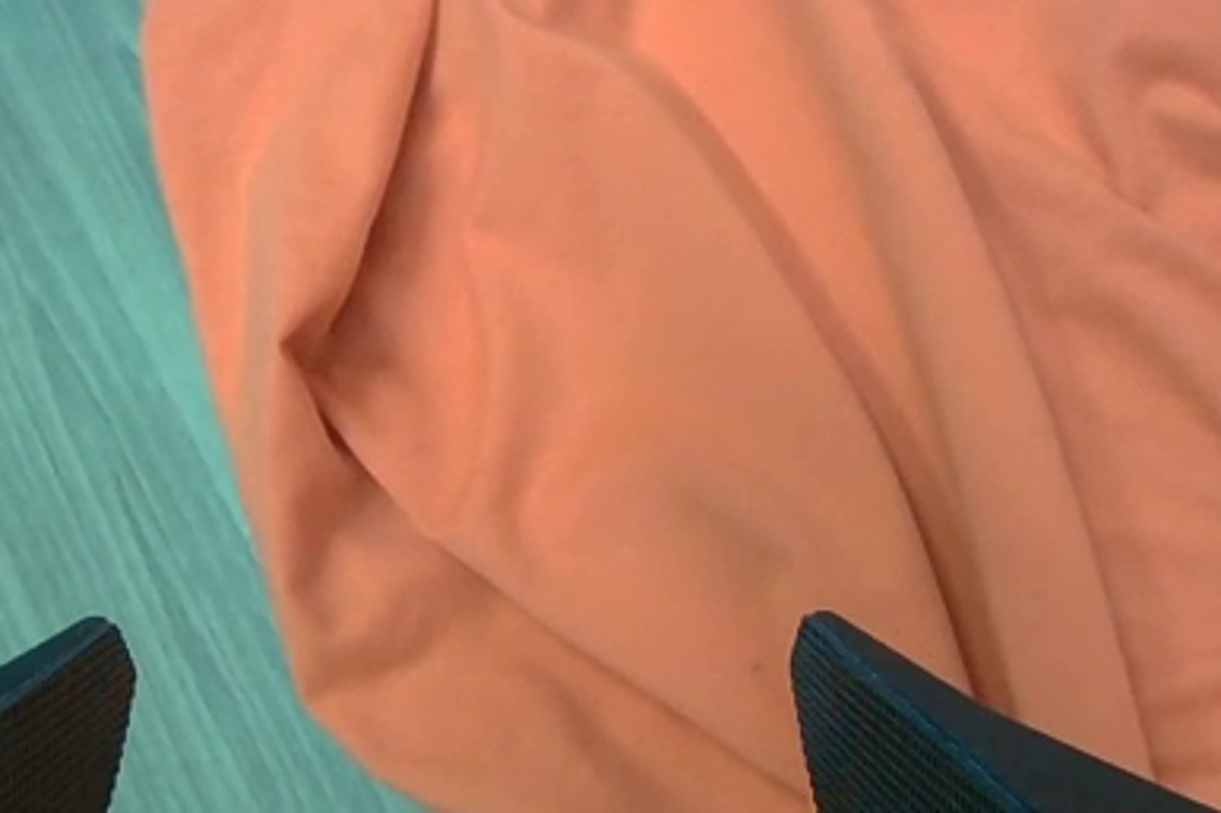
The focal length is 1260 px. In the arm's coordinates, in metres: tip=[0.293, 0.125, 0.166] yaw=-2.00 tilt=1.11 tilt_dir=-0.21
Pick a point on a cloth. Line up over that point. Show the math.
Cloth: pixel (757, 169)
Where the gripper would land: (745, 685)
Gap right in the picture ~ 0.010 m
Gap up in the picture ~ 0.120 m
Picture right, in the arm's axes = (cos(yaw), sin(yaw)) = (cos(-2.00), sin(-2.00)) = (-0.416, -0.909)
Picture up, in the arm's axes = (-sin(yaw), cos(yaw)) = (0.909, -0.416)
Move = gap right * picture right + gap up * picture up = 0.010 * (-0.416, -0.909) + 0.120 * (0.909, -0.416) = (0.105, -0.059) m
Goal = tip + move = (0.293, 0.125) + (0.105, -0.059) = (0.398, 0.066) m
Distance to move = sqrt(0.105**2 + (-0.059)**2) = 0.120 m
Lined up already (within 0.02 m)? 0.120 >= 0.02, so no
